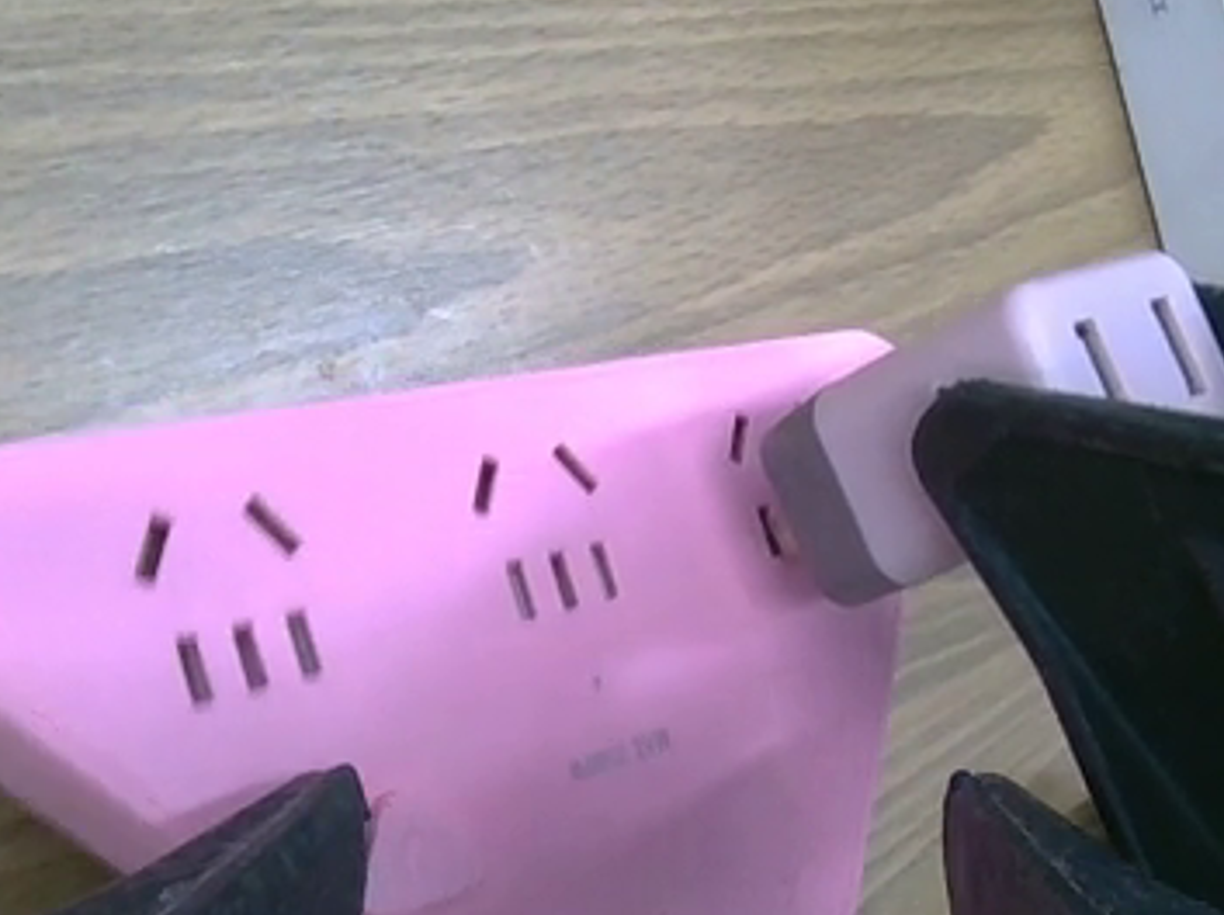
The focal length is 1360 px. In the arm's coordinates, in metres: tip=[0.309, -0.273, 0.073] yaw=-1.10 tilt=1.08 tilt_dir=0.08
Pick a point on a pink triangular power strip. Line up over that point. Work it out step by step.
Pink triangular power strip: at (525, 597)
Spot straight below the gripper: (548, 791)
Offset right in the image ≈ -0.002 m
Offset up in the image ≈ 0.025 m
Image right, in the arm's axes = (cos(yaw), sin(yaw)) = (cos(-1.10), sin(-1.10)) = (0.454, -0.891)
Image up, in the arm's axes = (-sin(yaw), cos(yaw)) = (0.891, 0.454)
Move = offset right * image right + offset up * image up = -0.002 * (0.454, -0.891) + 0.025 * (0.891, 0.454) = (0.021, 0.013) m
Goal = tip + move = (0.309, -0.273) + (0.021, 0.013) = (0.330, -0.260) m
Length of the move = sqrt(0.021^2 + 0.013^2) = 0.025 m
Lined up before the move (within 0.02 m)? 0.025 >= 0.02, so no
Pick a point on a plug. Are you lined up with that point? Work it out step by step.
Plug: at (1118, 334)
Spot straight below the gripper: (548, 791)
Offset right in the image ≈ 0.044 m
Offset up in the image ≈ 0.052 m
Image right, in the arm's axes = (cos(yaw), sin(yaw)) = (cos(-1.10), sin(-1.10)) = (0.454, -0.891)
Image up, in the arm's axes = (-sin(yaw), cos(yaw)) = (0.891, 0.454)
Move = offset right * image right + offset up * image up = 0.044 * (0.454, -0.891) + 0.052 * (0.891, 0.454) = (0.066, -0.016) m
Goal = tip + move = (0.309, -0.273) + (0.066, -0.016) = (0.375, -0.289) m
Length of the move = sqrt(0.066^2 + (-0.016)^2) = 0.068 m
Lined up (within 0.02 m)? 0.068 >= 0.02, so no
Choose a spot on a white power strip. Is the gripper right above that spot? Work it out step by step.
White power strip: at (1218, 126)
Spot straight below the gripper: (548, 791)
Offset right in the image ≈ 0.167 m
Offset up in the image ≈ 0.135 m
Image right, in the arm's axes = (cos(yaw), sin(yaw)) = (cos(-1.10), sin(-1.10)) = (0.454, -0.891)
Image up, in the arm's axes = (-sin(yaw), cos(yaw)) = (0.891, 0.454)
Move = offset right * image right + offset up * image up = 0.167 * (0.454, -0.891) + 0.135 * (0.891, 0.454) = (0.196, -0.088) m
Goal = tip + move = (0.309, -0.273) + (0.196, -0.088) = (0.505, -0.361) m
Length of the move = sqrt(0.196^2 + (-0.088)^2) = 0.215 m
Lined up (within 0.02 m)? 0.215 >= 0.02, so no
